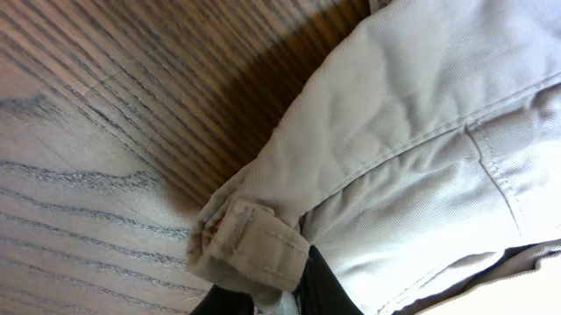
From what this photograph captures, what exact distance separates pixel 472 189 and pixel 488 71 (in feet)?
0.131

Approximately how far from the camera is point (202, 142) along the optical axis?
8.2cm

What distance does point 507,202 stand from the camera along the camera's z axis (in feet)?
0.335

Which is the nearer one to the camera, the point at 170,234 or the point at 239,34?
the point at 239,34

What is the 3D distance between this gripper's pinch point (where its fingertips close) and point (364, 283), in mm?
42

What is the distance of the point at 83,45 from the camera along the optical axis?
0.224 ft

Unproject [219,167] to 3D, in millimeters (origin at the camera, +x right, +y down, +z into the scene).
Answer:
(-19, 3, 86)

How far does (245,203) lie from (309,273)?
0.025m

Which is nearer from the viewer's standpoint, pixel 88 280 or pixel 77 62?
pixel 77 62

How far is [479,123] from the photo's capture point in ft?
0.291

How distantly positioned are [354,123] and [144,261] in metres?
0.082

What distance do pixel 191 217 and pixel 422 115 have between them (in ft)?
0.258

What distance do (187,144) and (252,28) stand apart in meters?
0.037

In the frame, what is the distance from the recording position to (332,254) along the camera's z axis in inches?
3.86

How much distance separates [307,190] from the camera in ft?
0.276

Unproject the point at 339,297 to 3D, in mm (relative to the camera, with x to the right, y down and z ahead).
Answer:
(13, 30, 61)

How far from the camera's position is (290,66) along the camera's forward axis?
0.077 meters

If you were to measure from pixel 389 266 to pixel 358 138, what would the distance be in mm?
58

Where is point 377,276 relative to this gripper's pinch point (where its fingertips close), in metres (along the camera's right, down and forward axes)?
(0.039, 0.013, 0.017)

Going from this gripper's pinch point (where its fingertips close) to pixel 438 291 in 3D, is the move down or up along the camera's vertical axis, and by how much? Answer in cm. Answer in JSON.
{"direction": "down", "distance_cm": 2.8}

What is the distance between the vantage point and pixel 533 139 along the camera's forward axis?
0.093 m

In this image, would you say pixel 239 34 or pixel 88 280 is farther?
pixel 88 280

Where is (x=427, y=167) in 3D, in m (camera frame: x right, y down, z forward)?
(0.047, 0.003, 0.092)

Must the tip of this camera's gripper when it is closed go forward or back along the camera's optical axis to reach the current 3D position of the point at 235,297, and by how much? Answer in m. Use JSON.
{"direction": "back", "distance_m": 0.034}

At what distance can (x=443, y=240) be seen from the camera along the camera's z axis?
105 mm
